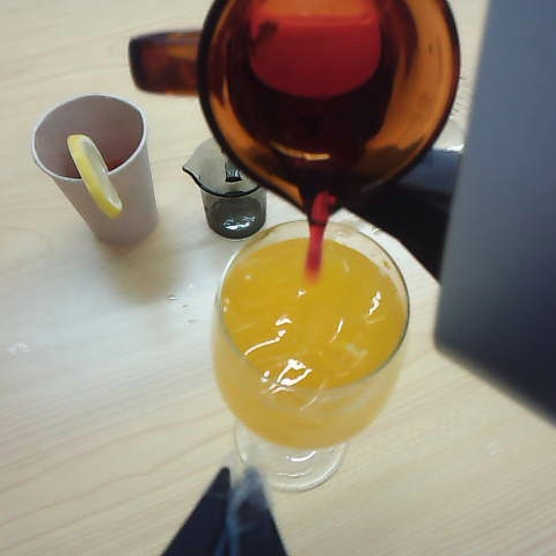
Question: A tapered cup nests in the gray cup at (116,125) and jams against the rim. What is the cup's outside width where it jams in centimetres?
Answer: About 6.9 cm.

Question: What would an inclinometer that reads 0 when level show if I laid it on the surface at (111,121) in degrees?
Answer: About 78°.

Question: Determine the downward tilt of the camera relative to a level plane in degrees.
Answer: About 61°.

